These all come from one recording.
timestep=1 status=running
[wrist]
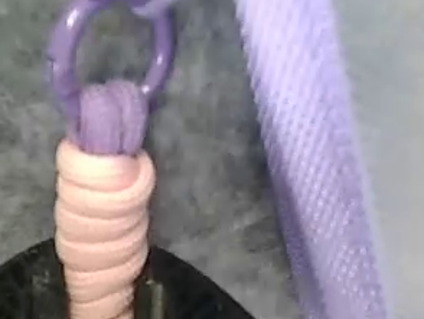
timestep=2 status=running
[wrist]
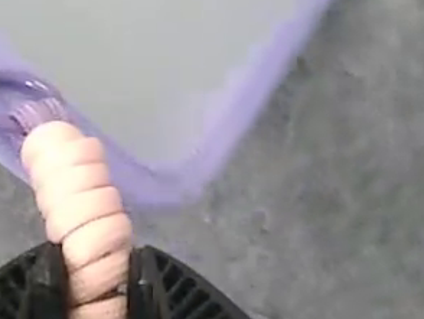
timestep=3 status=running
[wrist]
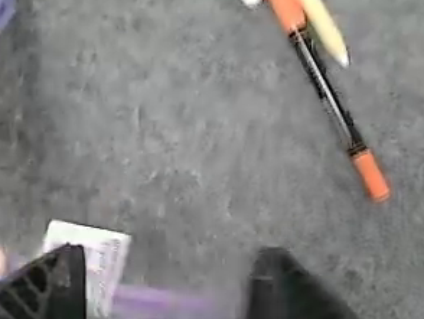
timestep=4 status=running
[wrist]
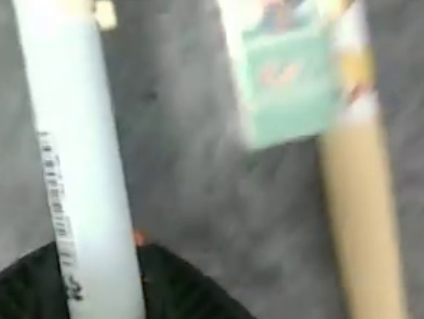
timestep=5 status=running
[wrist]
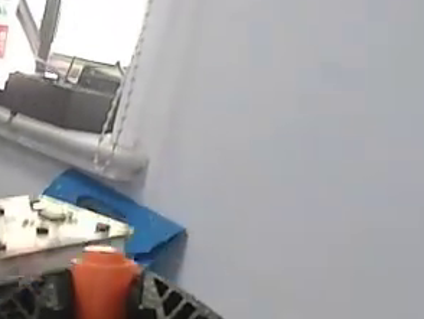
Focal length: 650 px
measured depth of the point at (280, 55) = 21.9 inches
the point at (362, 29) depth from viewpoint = 20.4 inches
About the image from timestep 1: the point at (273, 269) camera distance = 5.6 inches
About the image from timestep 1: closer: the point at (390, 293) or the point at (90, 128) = the point at (90, 128)
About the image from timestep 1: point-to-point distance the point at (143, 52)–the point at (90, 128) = 0.8 inches
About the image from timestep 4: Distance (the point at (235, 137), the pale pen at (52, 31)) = 1.7 inches
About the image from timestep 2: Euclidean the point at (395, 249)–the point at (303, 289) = 1.8 inches
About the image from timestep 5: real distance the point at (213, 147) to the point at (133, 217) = 4.0 inches
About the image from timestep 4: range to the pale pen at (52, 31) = 4.3 inches
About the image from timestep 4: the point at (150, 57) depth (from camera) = 4.9 inches
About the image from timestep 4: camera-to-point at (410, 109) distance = 5.3 inches
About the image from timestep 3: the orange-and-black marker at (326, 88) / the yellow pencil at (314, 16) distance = 1.6 inches
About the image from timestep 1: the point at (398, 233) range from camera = 5.4 inches
